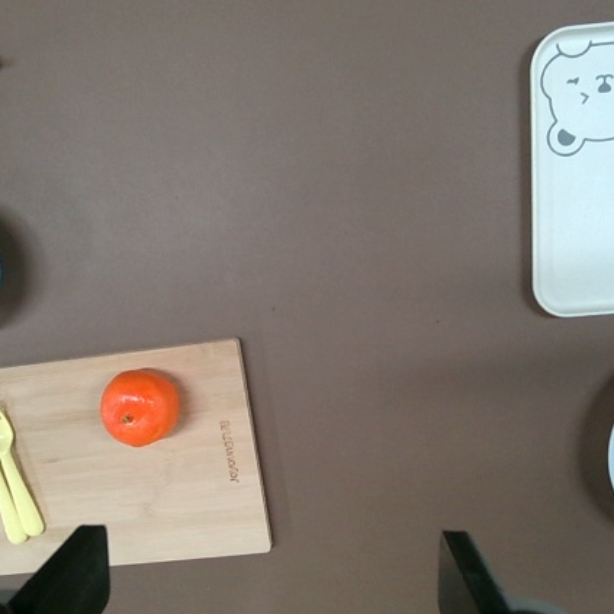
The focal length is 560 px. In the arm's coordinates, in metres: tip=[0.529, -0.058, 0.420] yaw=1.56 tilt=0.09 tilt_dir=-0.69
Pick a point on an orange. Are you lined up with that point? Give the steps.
Orange: pixel (140, 407)
Going straight down, the gripper lands at: (323, 345)
Gap right in the image ≈ -0.173 m
Gap up in the image ≈ -0.047 m
Image right, in the arm's axes = (cos(yaw), sin(yaw)) = (cos(1.56), sin(1.56)) = (0.011, 1.000)
Image up, in the arm's axes = (-sin(yaw), cos(yaw)) = (-1.000, 0.011)
Move = gap right × image right + gap up × image up = -0.173 × (0.011, 1.000) + (-0.047) × (-1.000, 0.011) = (0.045, -0.174) m
Target = tip + move = (0.529, -0.058) + (0.045, -0.174) = (0.574, -0.232) m
Length of the move = √(0.045² + (-0.174)²) = 0.180 m
Lined up (within 0.02 m)? 0.180 ≥ 0.02, so no
